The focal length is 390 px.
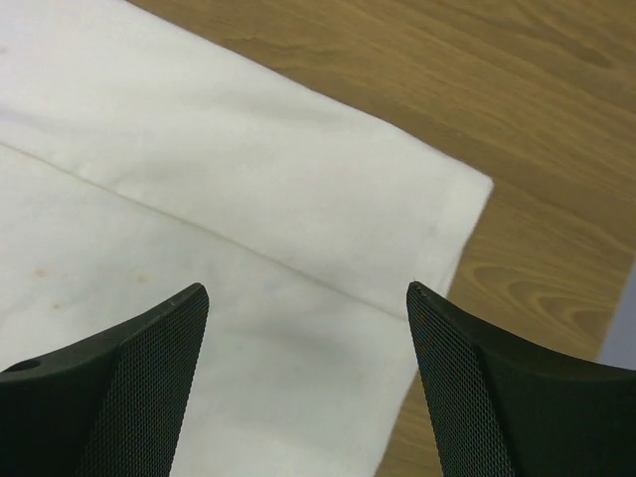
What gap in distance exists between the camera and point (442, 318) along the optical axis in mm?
109

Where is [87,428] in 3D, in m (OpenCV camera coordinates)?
(-0.046, 0.037, 0.076)

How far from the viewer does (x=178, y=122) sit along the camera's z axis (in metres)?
0.21

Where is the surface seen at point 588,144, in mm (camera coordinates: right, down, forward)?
(178, -64, 256)

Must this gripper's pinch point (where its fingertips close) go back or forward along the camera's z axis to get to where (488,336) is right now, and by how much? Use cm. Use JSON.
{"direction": "back", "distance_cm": 5.7}

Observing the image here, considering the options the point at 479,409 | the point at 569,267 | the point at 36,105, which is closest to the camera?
the point at 479,409

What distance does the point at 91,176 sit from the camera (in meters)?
0.20

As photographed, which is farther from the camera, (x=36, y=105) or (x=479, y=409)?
(x=36, y=105)

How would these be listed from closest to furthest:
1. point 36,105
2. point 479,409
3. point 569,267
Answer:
point 479,409
point 36,105
point 569,267

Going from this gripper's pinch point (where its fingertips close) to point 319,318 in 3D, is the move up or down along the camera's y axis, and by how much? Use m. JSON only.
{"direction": "down", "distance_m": 0.026}

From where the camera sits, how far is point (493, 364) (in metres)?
0.08

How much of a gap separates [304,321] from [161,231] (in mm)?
94

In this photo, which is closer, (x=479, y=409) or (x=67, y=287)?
(x=479, y=409)

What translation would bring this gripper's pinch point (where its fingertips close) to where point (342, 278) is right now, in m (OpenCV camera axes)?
(0.019, 0.003, 0.080)

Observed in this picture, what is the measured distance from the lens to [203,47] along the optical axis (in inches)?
8.40

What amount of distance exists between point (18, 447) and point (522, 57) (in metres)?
0.30

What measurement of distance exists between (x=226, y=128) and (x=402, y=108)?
10.5 centimetres

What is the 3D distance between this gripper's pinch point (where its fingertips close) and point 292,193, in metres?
0.09

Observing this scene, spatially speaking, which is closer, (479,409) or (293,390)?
(479,409)

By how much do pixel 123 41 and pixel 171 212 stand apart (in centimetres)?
9.5

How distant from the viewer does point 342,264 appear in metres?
0.23

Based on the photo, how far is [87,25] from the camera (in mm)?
204

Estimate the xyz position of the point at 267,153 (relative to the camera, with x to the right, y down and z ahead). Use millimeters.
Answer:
(-30, -49, 220)

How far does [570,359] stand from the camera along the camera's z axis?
0.08m

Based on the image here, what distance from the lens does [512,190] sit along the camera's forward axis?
0.811 ft

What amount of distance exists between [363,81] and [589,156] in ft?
0.53

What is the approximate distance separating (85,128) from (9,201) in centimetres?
5.4
